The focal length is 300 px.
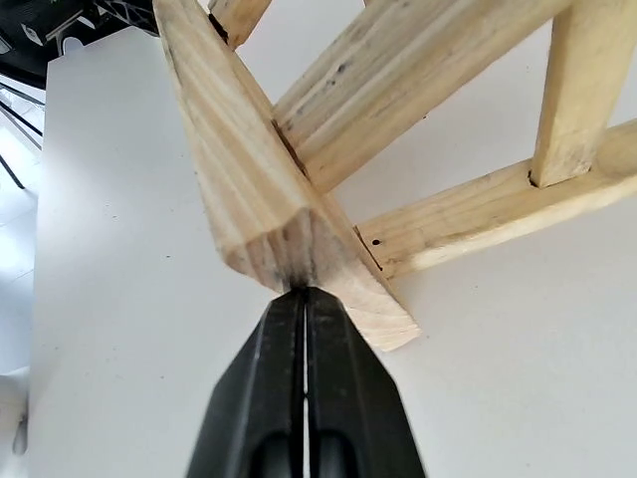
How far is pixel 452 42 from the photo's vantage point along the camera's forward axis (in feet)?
0.23

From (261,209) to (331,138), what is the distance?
29 millimetres

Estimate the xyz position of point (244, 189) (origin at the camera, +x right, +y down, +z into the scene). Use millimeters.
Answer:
(-18, -20, 81)

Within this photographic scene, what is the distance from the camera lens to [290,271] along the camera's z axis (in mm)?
87

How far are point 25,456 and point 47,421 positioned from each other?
27mm

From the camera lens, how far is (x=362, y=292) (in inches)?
4.22

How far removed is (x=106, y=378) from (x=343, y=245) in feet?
0.65

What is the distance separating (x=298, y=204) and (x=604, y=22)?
86 mm

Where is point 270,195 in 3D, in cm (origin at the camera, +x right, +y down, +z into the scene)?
(-1.1, -1.8, 7.8)

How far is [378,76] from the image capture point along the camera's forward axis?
0.08 metres

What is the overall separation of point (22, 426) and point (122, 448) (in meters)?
0.09

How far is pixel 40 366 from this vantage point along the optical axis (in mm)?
221

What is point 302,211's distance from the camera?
7.3 cm

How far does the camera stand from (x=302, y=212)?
7.3 centimetres

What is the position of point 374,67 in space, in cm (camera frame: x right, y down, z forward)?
(1.6, -5.1, 7.7)

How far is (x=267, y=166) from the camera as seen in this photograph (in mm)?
81

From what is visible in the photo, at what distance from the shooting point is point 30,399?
0.21m
